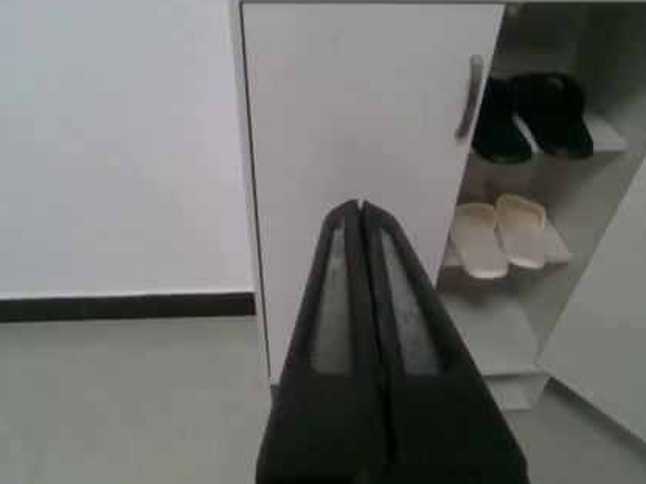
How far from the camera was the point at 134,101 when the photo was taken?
0.80 metres

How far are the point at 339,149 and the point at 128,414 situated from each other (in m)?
0.72

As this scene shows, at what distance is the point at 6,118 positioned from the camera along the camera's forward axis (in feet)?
2.64

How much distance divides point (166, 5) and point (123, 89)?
0.492ft

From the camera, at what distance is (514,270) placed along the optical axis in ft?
3.34

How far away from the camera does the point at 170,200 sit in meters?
0.93

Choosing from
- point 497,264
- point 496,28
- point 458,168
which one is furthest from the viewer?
point 497,264

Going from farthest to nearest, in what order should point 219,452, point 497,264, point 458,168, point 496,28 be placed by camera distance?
point 219,452 → point 497,264 → point 458,168 → point 496,28

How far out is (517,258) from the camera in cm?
78.3

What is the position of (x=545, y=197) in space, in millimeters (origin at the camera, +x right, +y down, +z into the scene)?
(389, -77, 890)

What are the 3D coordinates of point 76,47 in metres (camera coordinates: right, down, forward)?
(-0.359, -0.285, 0.739)

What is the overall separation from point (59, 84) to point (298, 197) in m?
0.46

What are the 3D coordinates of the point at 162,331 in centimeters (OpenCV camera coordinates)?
(-34.8, 19.4, 110.6)

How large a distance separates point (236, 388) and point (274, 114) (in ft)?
2.20

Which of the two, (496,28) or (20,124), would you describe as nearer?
(496,28)

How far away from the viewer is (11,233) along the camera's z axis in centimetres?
95.7

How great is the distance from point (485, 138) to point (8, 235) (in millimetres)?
868

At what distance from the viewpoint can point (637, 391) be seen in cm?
77.9

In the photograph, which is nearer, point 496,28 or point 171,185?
point 496,28

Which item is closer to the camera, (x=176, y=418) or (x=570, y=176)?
(x=570, y=176)

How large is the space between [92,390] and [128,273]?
0.24 metres

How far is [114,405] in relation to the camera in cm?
98.7

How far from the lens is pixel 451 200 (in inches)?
24.48
